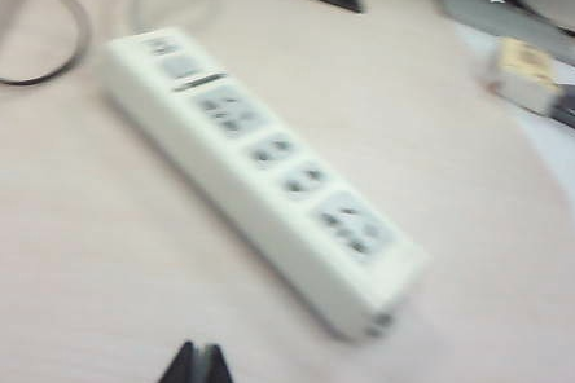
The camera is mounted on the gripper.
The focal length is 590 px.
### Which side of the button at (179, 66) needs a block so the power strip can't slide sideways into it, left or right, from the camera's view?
right

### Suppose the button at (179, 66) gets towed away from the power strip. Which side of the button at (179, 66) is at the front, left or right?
left

